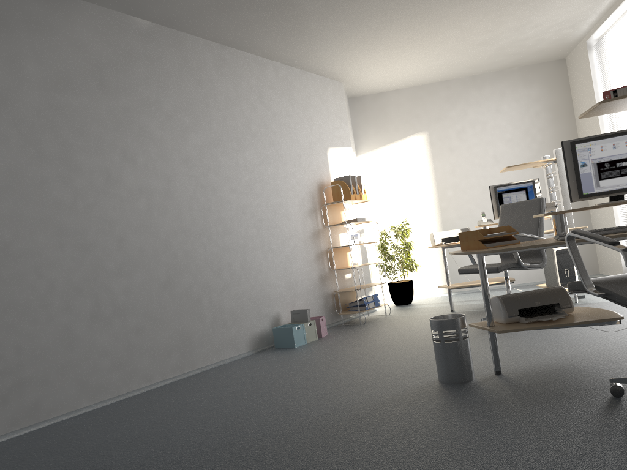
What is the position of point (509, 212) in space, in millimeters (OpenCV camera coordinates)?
(1778, -202, 4919)

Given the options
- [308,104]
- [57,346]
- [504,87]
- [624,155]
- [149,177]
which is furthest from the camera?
[504,87]

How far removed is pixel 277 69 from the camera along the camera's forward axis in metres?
5.98

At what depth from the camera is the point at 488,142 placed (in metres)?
7.54

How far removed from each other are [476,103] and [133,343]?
18.7 ft

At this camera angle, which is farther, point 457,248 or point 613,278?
point 457,248

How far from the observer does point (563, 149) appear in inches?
130

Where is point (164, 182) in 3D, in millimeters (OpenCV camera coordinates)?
(-1238, -440, 4508)

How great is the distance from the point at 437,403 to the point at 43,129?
3.10 m

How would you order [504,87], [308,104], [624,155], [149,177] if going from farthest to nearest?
[504,87]
[308,104]
[149,177]
[624,155]

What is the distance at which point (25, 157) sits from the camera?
3.60m

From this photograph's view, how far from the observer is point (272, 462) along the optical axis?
2.28 metres

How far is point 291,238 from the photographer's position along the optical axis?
5.77 metres

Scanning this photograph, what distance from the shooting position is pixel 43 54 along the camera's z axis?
3801mm

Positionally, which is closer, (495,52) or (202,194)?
(202,194)

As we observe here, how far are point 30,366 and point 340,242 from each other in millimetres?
3805

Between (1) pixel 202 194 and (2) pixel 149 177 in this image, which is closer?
(2) pixel 149 177

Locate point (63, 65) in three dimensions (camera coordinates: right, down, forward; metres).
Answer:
(-1.80, -1.22, 3.92)

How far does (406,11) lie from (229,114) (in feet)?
6.36

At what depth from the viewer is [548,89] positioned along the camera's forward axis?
7418 mm

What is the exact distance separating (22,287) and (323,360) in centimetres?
221

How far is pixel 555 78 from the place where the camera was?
24.3 feet

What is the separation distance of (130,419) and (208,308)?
1.49 meters
